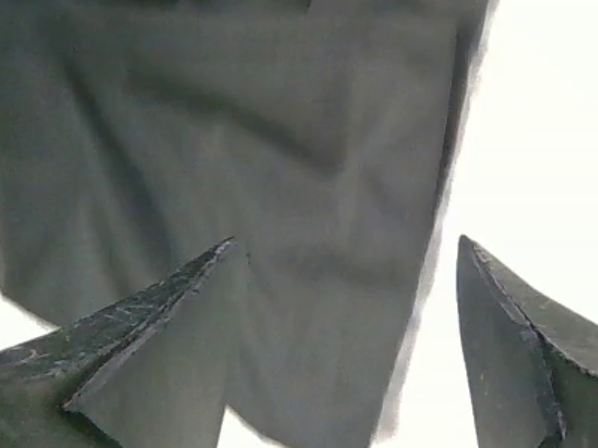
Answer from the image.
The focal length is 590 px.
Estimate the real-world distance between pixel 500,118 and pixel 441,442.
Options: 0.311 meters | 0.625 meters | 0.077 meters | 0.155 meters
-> 0.155 meters
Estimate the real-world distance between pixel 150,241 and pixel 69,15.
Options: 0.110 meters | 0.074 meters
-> 0.110 meters
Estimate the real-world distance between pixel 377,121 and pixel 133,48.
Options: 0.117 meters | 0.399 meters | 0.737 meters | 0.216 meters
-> 0.117 meters
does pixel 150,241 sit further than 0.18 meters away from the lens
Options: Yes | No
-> Yes
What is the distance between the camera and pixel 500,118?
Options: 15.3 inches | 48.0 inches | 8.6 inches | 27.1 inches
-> 8.6 inches
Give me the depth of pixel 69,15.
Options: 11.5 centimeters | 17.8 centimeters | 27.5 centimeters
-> 27.5 centimeters
